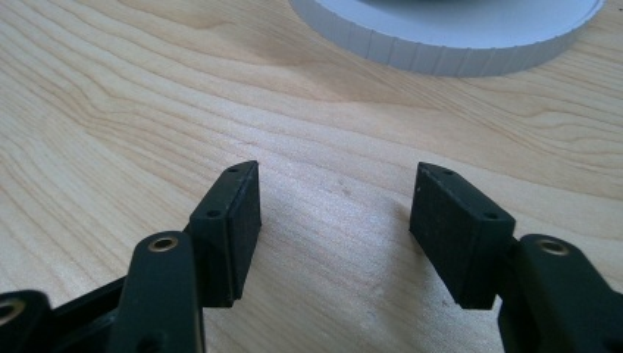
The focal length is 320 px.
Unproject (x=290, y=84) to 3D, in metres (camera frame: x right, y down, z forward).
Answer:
(-0.009, -0.040, 0.139)

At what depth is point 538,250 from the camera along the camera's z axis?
6.2cm

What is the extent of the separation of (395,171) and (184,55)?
0.110 metres

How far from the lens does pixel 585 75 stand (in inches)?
5.66

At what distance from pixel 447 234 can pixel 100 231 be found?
0.352 ft

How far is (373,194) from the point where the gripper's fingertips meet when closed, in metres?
0.013

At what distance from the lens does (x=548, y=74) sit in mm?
144

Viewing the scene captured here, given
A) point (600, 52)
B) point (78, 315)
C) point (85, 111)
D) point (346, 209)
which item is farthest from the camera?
point (600, 52)

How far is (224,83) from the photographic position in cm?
14.0

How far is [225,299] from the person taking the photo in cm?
7.1

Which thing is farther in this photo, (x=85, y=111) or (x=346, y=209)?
(x=85, y=111)

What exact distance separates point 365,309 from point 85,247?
0.299 ft

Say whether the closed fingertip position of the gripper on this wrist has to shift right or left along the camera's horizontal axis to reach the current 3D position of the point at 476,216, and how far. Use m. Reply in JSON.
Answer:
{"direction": "right", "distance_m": 0.026}

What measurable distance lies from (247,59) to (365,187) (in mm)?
82

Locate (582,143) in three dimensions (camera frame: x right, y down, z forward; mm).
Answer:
(107, -13, 125)

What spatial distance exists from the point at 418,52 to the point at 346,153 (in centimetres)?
5.6

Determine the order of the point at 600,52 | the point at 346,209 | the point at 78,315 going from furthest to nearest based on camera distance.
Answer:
the point at 600,52
the point at 346,209
the point at 78,315

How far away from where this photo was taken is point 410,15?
143 millimetres

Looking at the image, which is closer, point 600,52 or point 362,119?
point 362,119

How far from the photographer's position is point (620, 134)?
12.7 centimetres

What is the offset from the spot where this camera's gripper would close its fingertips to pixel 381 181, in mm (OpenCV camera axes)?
(17, -5, 4)

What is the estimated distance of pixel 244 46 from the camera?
152mm

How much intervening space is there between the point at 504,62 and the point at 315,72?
8.2cm

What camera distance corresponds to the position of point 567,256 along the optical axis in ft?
0.199

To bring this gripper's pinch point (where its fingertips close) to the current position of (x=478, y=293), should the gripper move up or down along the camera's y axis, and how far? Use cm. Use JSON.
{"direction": "down", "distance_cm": 2.0}

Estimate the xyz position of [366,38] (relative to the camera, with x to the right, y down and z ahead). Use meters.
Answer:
(0.025, -0.061, 0.141)
